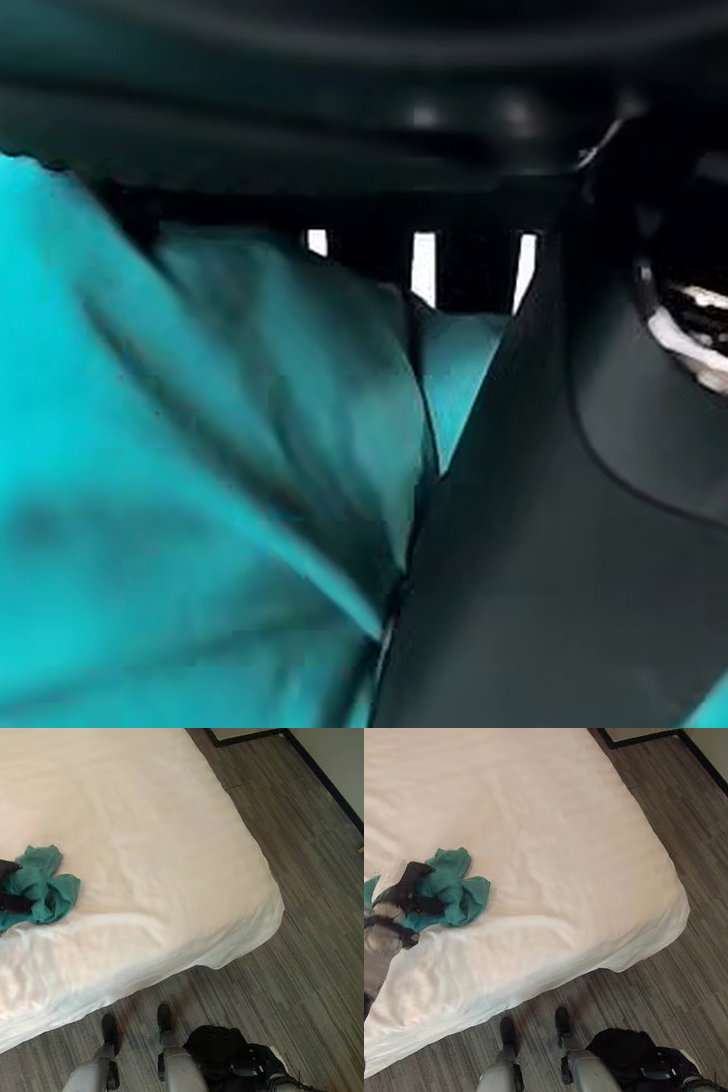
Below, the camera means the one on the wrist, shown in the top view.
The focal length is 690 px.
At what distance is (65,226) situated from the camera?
87 mm

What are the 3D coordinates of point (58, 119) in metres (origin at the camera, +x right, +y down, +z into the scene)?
(-0.027, -0.022, 0.067)

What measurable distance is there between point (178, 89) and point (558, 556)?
51 millimetres

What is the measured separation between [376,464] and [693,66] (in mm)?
55

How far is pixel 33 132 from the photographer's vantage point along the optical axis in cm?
6.9

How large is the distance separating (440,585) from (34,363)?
5.2 centimetres

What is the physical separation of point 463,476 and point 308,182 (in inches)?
1.31

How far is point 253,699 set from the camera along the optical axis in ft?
0.266

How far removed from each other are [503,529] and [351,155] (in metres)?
0.037

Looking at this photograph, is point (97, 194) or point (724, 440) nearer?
point (724, 440)

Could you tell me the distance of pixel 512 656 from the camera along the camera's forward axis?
66mm

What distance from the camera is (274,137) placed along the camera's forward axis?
2.47 inches

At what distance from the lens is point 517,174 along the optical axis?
0.066 meters

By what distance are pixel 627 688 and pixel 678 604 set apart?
0.039 feet

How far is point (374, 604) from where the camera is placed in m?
0.083

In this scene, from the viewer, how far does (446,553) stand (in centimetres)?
6.8

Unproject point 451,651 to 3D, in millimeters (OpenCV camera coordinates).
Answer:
(9, 29, 69)

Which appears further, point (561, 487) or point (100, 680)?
point (100, 680)

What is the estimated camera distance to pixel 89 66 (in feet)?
0.193

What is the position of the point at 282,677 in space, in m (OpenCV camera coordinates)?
(-0.009, 0.036, 0.082)

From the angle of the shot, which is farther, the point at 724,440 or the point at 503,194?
the point at 503,194
